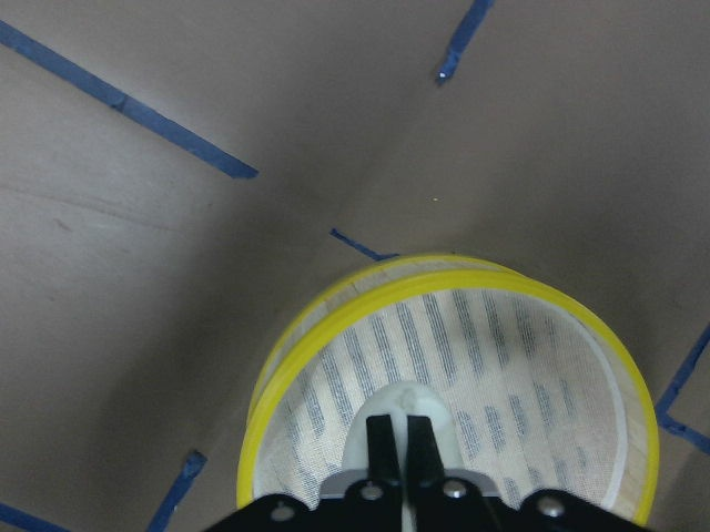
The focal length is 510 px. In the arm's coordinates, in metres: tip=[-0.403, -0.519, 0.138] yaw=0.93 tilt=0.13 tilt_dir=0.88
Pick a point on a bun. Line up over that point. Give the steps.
Bun: at (407, 400)
Spot straight below the gripper: (364, 373)
Gap right in the image ≈ 0.005 m
Gap up in the image ≈ 0.014 m (measured in the arm's xy plane; from this camera angle, the point appears below the landing spot)
Image right, in the arm's axes = (cos(yaw), sin(yaw)) = (cos(0.93), sin(0.93)) = (0.598, 0.802)
Image up, in the arm's axes = (-sin(yaw), cos(yaw)) = (-0.802, 0.598)
Move = gap right × image right + gap up × image up = 0.005 × (0.598, 0.802) + 0.014 × (-0.802, 0.598) = (-0.008, 0.012) m
Target = tip + move = (-0.403, -0.519) + (-0.008, 0.012) = (-0.411, -0.507) m
Length of the move = √((-0.008)² + 0.012²) = 0.014 m
Lined up before moving (within 0.02 m)? 0.014 < 0.02, so yes
